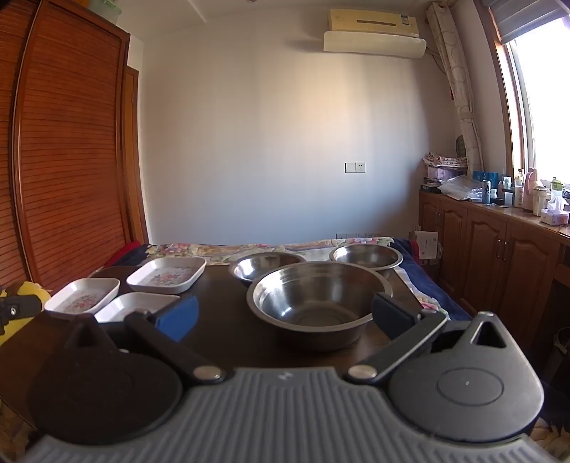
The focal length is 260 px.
Measured from the camera, the closer of the large bowl at (x=319, y=303) and the plates at (x=165, y=274) is the large bowl.
The image puts the spot at (x=207, y=116) at a depth of 2.06 metres.
Measured from the camera, the spot at (x=494, y=223) is 1.10 metres away.
